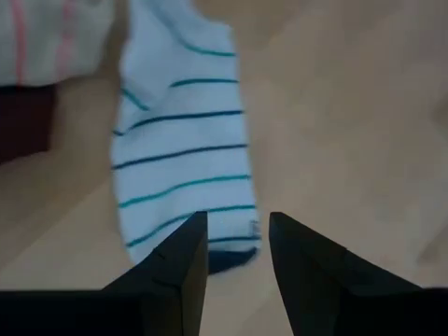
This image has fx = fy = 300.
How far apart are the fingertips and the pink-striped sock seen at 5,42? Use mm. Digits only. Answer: 124
